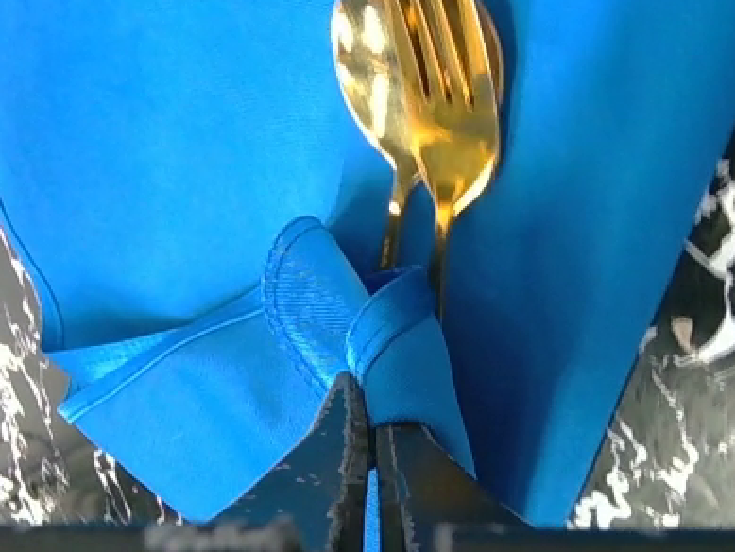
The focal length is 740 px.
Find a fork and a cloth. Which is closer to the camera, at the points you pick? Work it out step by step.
Fork: pixel (452, 106), depth: about 14.9 cm
Cloth: pixel (116, 10), depth: about 22.1 cm
Compare the depths: 14.9 < 22.1
Answer: fork
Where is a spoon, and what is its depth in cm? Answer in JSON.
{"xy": [363, 50], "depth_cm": 15.6}
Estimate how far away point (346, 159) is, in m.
0.183
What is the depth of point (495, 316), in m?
0.168
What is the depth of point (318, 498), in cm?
8.4
